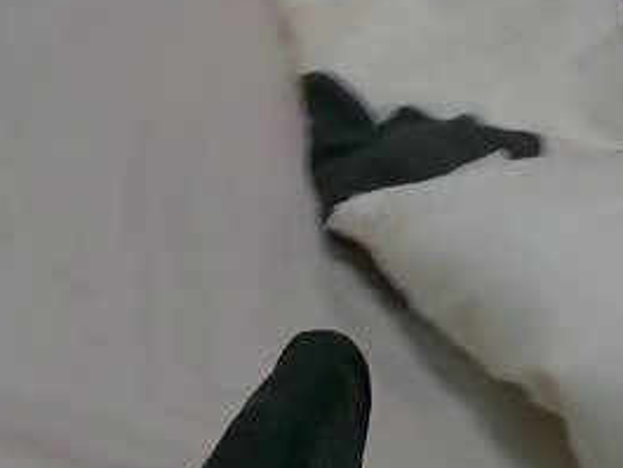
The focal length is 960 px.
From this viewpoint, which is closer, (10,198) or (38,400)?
(38,400)

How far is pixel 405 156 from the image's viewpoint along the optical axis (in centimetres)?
47.2

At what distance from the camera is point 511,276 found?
0.34 metres

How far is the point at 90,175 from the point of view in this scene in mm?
580

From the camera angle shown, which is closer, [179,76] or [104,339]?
[104,339]

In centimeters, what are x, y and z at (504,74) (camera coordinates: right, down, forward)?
(10.4, -8.7, 51.5)

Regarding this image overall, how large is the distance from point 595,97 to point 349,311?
177mm

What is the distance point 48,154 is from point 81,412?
7.61 inches

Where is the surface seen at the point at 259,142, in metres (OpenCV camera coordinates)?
(-0.028, -0.054, 0.580)

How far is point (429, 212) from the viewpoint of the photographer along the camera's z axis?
0.40 metres

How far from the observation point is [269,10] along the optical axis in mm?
683

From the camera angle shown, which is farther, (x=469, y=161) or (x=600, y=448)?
(x=469, y=161)

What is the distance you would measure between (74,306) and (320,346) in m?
0.42

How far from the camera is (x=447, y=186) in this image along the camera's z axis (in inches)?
15.75

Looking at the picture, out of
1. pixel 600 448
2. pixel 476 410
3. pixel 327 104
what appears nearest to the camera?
pixel 600 448

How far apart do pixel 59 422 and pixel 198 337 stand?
0.07 meters

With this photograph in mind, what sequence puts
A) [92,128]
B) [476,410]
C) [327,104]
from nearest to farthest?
[476,410]
[327,104]
[92,128]

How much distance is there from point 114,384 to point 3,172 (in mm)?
183

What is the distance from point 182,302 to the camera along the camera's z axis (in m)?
0.50

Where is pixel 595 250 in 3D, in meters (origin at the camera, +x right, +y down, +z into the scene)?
(0.099, 0.006, 0.326)

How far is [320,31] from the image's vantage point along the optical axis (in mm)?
567

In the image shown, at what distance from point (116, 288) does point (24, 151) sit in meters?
0.14

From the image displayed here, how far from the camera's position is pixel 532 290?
1.090ft
